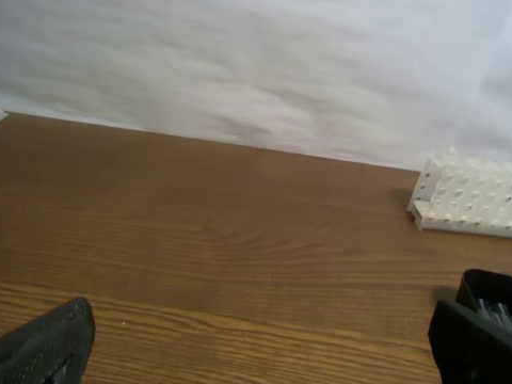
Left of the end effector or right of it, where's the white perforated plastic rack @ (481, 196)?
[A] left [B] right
[B]
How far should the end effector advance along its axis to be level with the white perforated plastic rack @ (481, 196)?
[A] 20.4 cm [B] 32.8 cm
[B]
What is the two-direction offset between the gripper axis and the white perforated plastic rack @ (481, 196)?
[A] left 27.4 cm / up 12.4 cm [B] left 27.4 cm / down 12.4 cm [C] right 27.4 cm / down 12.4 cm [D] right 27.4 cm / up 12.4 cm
[C]
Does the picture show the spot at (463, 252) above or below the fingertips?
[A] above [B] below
[A]
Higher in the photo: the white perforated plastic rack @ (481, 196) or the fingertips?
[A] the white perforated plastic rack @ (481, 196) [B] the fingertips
[A]
